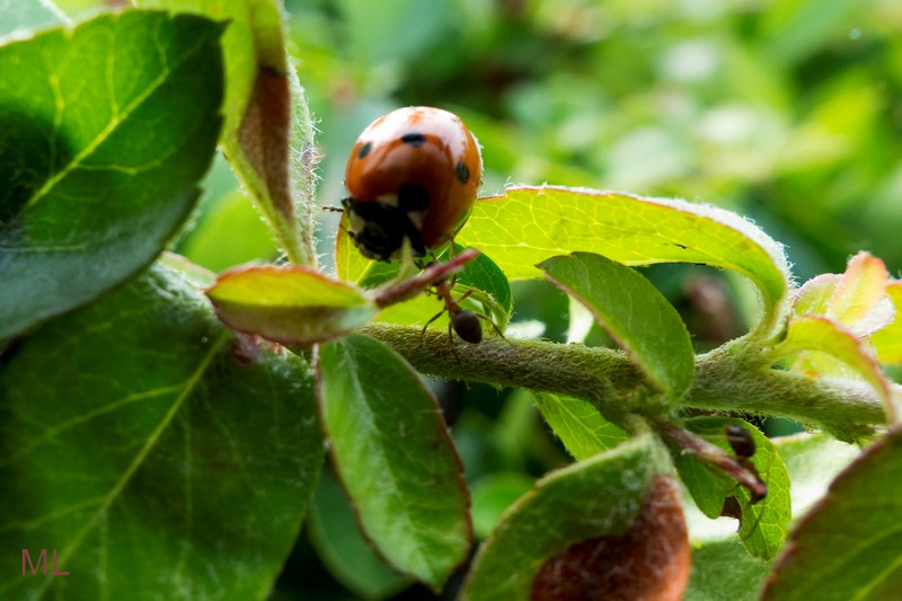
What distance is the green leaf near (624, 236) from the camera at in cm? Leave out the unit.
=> 5.6
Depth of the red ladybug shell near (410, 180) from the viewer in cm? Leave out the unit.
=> 6.5
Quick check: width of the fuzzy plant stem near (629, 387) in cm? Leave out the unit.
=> 0.2
